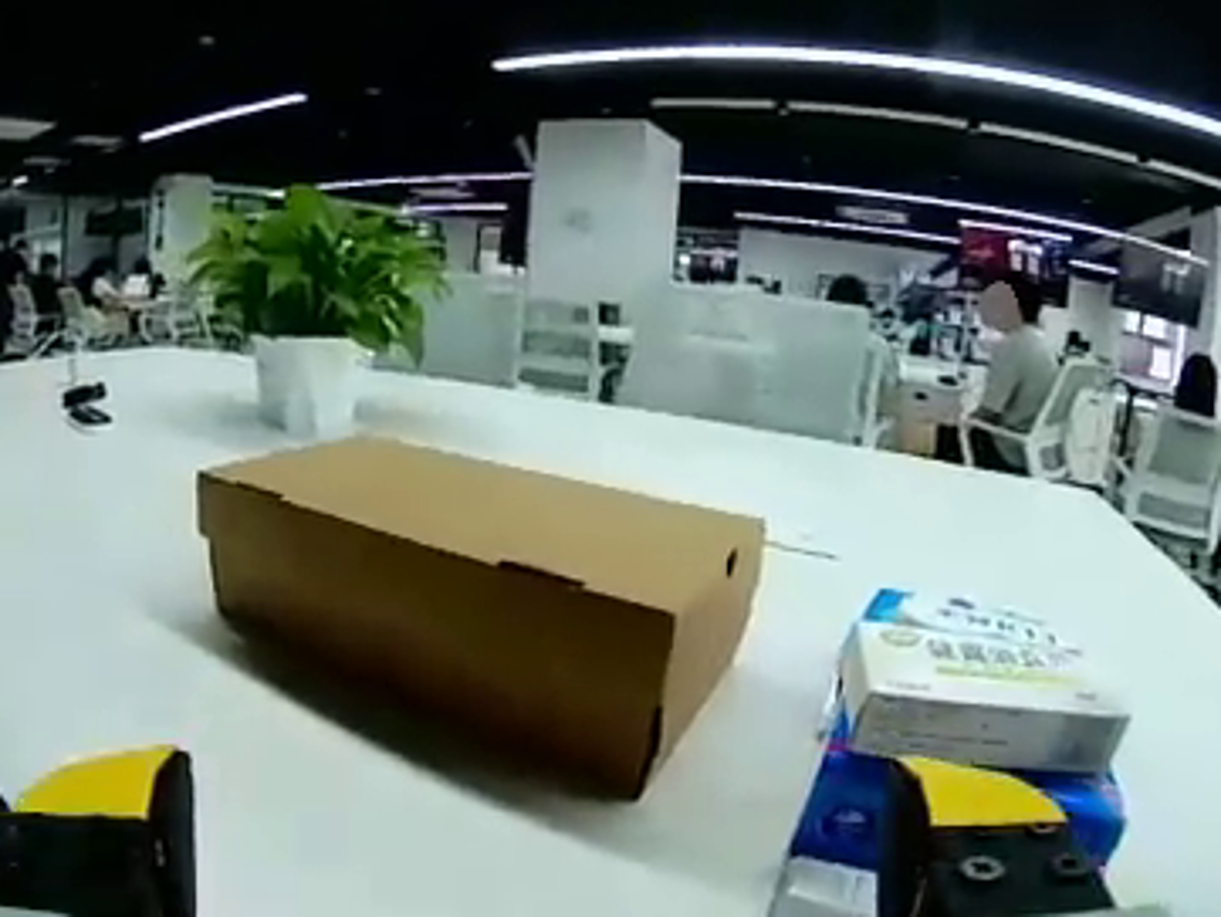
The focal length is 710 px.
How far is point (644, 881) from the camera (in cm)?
23.4
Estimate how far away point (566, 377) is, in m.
3.842
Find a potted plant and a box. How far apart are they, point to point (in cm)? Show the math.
Potted plant: pixel (316, 279), depth: about 88.8 cm
Box: pixel (566, 617), depth: about 27.7 cm
Difference across the image: about 39.7 cm
Depth difference = 88.8 - 27.7 = 61.1 cm
Total distance = sqrt(difference across the image^2 + depth difference^2) = sqrt(39.7^2 + 61.1^2) = 72.9 cm
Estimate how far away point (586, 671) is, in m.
0.276
